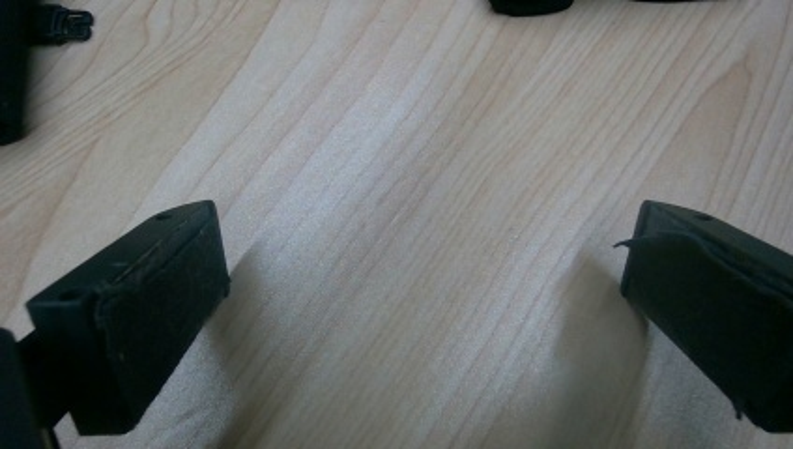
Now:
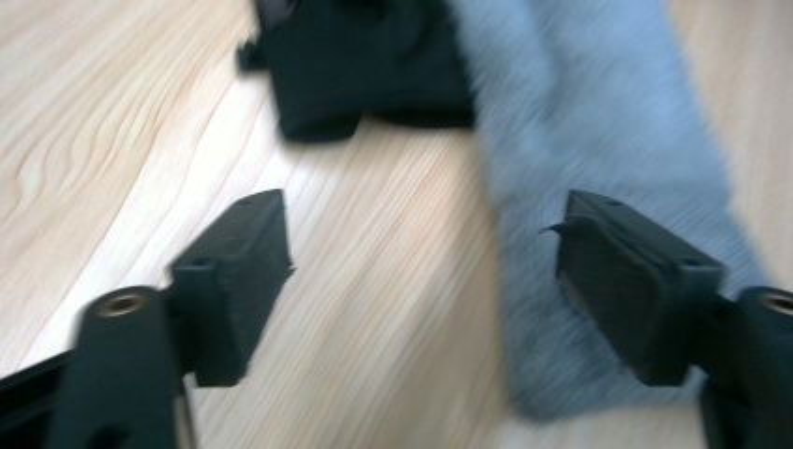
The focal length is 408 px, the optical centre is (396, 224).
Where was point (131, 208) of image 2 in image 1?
[260, 55]
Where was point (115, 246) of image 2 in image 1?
[242, 90]
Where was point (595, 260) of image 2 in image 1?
on the gripper
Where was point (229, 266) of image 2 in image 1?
on the gripper
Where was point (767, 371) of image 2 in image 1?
on the gripper
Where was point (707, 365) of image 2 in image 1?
on the gripper
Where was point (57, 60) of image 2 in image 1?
out of view
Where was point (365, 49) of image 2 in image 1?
out of view
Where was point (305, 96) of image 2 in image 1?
out of view
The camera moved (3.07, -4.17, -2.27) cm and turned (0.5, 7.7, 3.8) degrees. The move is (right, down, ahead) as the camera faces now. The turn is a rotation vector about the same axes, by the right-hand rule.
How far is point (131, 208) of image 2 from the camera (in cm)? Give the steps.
Same point in image 1: (260, 55)
Lens distortion: small
With the camera's turn undone = (260, 55) rotated by (-0.5, -7.7, -3.8) degrees = (185, 61)
Disparity in y = 61 - 208 = -147 px
Pixels from centre = 61 - 224 = -163 px
Depth = (focal length × move down - pixels from centre × move ahead) / disparity = (408 × (-4.17) - (-163) × (-2.27)) / (-147) = (-1701.36 - 370.01) / (-147) = -2071.37 / (-147) = 14.1 cm
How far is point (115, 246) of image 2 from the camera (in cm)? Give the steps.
Same point in image 1: (242, 90)
Lens distortion: small
With the camera's turn undone = (242, 90) rotated by (-0.5, -7.7, -3.8) degrees = (167, 98)
Disparity in y = 98 - 246 = -148 px
Pixels from centre = 98 - 224 = -126 px
Depth = (focal length × move down - pixels from centre × move ahead) / disparity = (408 × (-4.17) - (-126) × (-2.27)) / (-148) = (-1701.36 - 286.02) / (-148) = -1987.38 / (-148) = 13.4 cm
